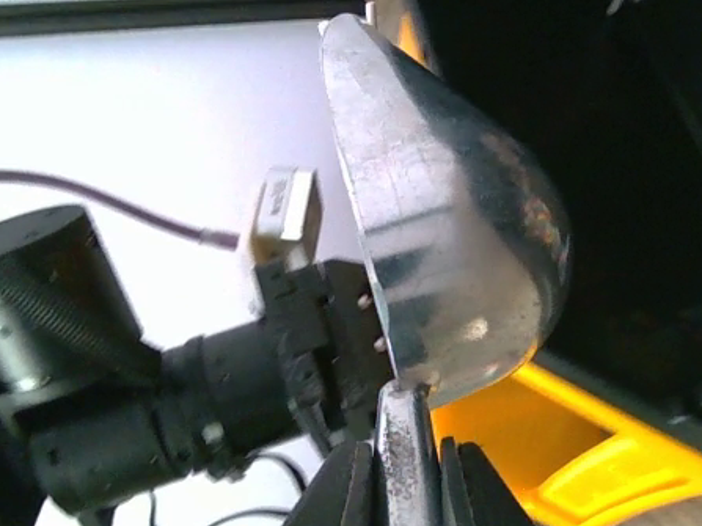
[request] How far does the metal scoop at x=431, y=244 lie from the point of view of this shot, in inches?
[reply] I'd estimate 3.9 in.
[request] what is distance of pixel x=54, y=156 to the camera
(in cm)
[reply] Maybe 72.6 cm.
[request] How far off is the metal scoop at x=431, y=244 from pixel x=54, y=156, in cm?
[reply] roughly 73.0 cm
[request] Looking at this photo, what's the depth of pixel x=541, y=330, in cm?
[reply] Close to 10.8 cm.
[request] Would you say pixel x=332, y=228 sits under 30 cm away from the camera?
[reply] no
